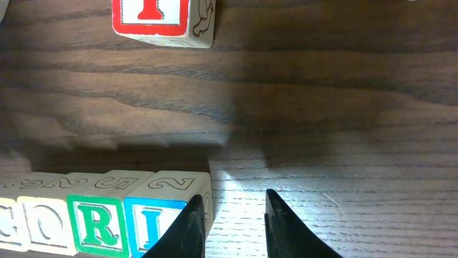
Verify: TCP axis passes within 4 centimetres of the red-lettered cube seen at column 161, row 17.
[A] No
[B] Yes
A
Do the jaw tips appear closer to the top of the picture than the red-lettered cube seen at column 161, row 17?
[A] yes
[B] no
B
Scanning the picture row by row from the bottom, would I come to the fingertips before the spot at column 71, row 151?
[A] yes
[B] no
A
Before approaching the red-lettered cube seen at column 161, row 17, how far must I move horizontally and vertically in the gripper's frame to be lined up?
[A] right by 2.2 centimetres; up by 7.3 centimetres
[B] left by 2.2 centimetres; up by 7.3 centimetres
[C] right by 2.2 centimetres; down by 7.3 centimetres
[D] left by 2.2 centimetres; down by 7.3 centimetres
B
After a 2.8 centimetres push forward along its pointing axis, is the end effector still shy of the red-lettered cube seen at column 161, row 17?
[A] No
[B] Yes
A
